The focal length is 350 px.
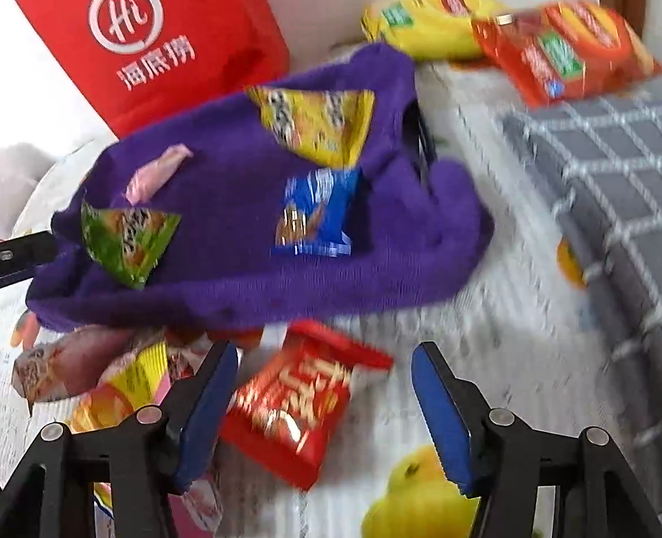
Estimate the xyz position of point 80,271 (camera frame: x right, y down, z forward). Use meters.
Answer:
(-0.224, 0.004, 0.254)

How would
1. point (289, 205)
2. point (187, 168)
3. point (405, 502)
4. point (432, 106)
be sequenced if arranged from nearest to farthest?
point (405, 502) → point (289, 205) → point (432, 106) → point (187, 168)

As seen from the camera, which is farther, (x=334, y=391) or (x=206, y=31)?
(x=206, y=31)

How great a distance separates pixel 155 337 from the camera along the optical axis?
18.8 centimetres

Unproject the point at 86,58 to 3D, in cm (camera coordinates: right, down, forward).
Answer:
(-26.4, -22.6, 25.5)

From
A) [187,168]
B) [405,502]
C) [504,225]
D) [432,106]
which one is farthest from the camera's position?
[187,168]

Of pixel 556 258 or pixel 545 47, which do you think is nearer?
pixel 556 258

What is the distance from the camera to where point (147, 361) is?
0.136 m

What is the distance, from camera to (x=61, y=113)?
41.6 cm

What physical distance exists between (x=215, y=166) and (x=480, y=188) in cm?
21.1

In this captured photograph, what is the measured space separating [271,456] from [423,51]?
0.343m

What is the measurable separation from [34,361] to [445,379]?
8.27 inches

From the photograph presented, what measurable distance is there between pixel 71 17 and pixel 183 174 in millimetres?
227

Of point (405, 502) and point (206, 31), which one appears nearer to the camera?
point (405, 502)

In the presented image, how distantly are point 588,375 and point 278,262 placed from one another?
177 mm

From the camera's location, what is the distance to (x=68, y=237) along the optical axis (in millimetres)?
256

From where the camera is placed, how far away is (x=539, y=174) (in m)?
0.178

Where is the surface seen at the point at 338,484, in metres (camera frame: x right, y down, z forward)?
(0.004, 0.096, 0.134)

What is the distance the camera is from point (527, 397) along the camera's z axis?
0.131 meters

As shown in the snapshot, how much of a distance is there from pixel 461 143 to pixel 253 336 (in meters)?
0.188

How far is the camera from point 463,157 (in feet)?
0.708

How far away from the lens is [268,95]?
0.208 m

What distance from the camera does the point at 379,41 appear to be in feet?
0.809
